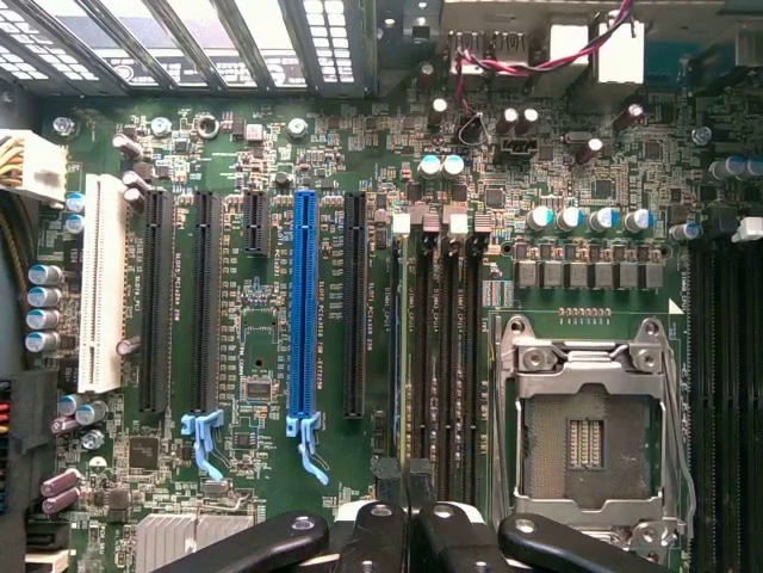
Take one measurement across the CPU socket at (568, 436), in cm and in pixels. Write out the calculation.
Physical size ≈ 7.6 cm
Endpoints: (492, 436), (680, 438)
Apparent size = √((680 − 492)² + (438 − 436)²) = 188 px
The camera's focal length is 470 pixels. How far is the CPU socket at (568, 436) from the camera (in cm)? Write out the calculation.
Depth = focal length × physical size / apparent size = 470 × 7.6 / 188 = 19.0 cm
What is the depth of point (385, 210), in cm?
19.6
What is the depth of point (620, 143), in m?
0.197
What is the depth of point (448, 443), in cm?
19.1
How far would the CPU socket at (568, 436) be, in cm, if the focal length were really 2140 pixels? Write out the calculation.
Depth = focal length × physical size / apparent size = 2140 × 7.6 / 188 = 86.5 cm
